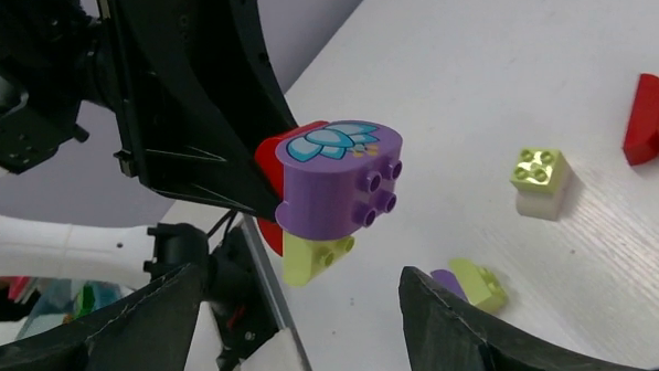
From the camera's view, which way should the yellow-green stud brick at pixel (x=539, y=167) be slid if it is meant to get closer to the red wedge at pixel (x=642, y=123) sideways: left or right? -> right
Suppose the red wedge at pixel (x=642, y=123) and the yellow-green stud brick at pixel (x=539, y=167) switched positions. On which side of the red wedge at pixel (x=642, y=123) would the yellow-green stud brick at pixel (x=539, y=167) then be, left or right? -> right
